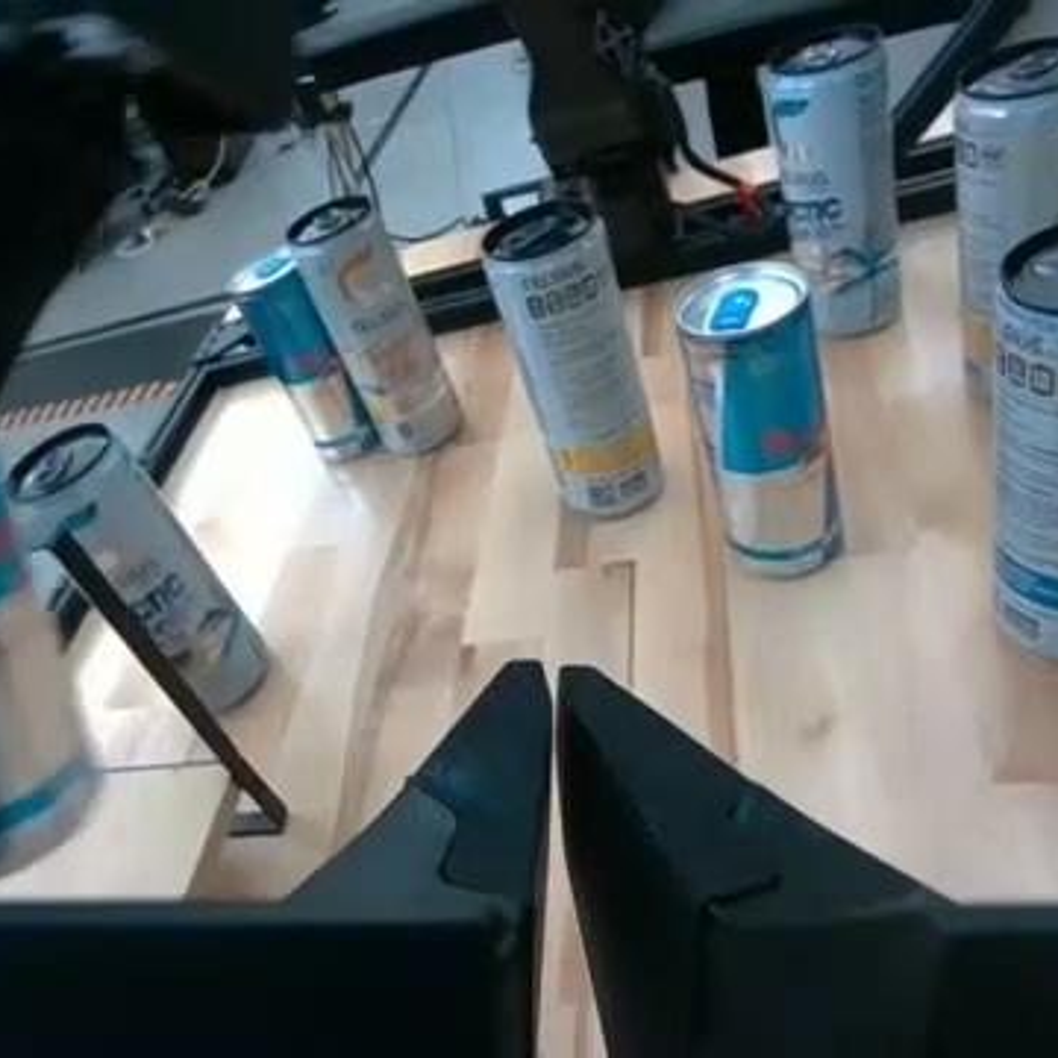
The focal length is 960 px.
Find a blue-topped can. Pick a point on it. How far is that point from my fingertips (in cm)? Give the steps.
Where the fingertips would meet: at (552, 704), depth ~ 11.0 cm
Blue-topped can: at (745, 318), depth ~ 36.4 cm
Forward = object depth - fingertip depth = 36.4 - 11.0 = 25.4 cm
Right of the fingertips ~ 9.8 cm
Down from the fingertips ~ -10.3 cm
Straight-line distance = sqrt(forward**2 + right**2 + down**2) = sqrt(25.4**2 + 9.8**2 + (-10.3)**2) = 29.1 cm
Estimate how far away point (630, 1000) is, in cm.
7.6
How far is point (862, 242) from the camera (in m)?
0.515
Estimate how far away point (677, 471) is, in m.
0.520
